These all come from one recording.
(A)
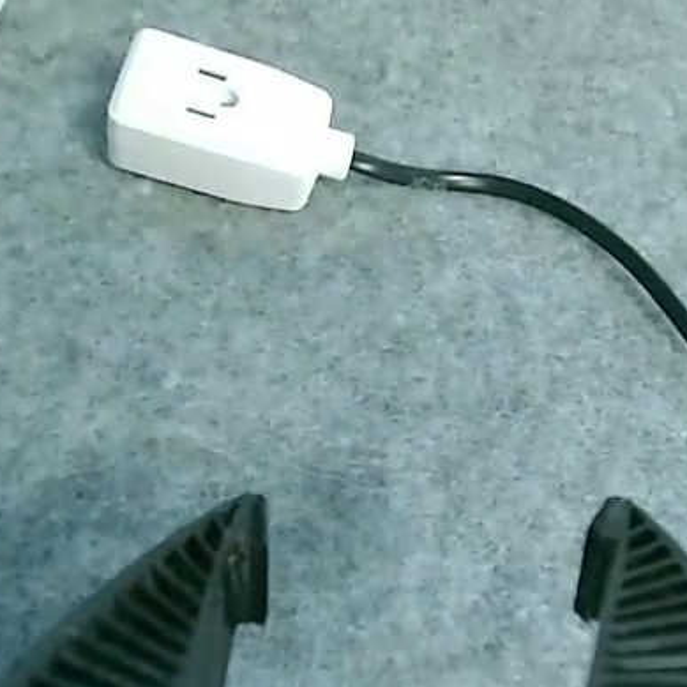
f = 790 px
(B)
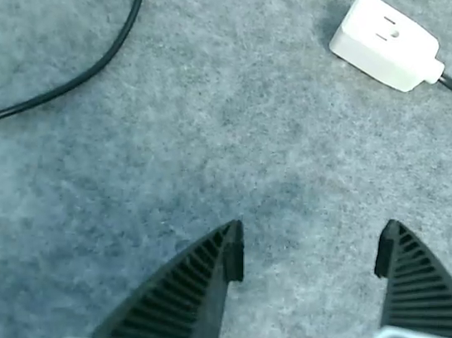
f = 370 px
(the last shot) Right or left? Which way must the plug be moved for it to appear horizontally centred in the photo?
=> left
